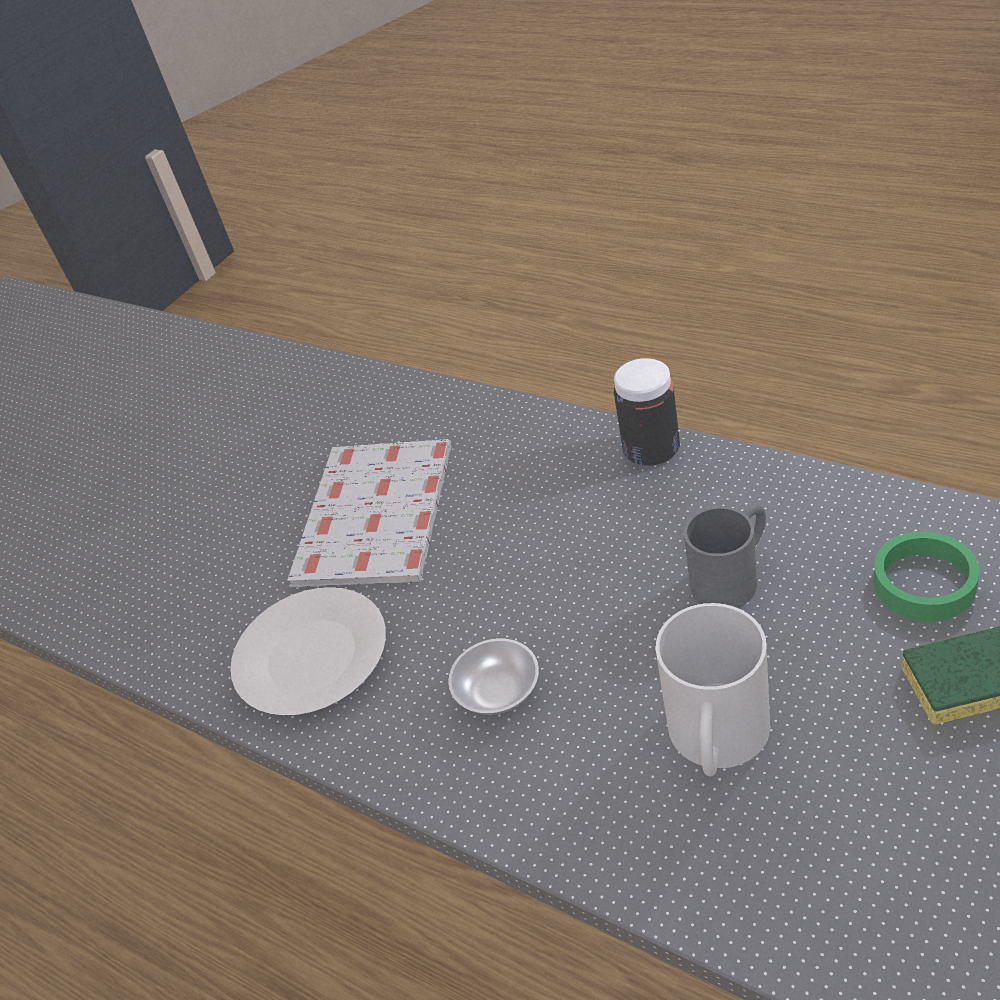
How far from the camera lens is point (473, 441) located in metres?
1.345

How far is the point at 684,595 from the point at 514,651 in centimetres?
18.1

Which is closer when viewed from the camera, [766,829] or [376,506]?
[766,829]

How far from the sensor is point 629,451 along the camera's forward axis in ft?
4.088

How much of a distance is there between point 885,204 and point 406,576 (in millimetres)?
2177

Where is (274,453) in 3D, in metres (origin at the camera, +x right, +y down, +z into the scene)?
(-0.287, -0.059, 1.405)

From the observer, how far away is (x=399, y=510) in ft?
4.149

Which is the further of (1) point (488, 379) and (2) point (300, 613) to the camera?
(1) point (488, 379)

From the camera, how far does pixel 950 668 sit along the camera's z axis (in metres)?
0.957

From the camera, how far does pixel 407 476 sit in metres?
1.305

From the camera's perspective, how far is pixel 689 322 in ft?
8.742

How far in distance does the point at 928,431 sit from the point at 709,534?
4.371 feet

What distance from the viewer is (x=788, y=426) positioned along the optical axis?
7.656 feet

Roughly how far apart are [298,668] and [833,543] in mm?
559

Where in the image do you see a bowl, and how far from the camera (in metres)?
(493, 676), 1.076 metres

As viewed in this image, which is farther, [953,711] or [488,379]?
[488,379]

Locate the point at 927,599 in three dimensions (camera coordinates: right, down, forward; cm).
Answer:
(39.3, 9.2, 101.7)

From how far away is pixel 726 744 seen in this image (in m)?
0.935
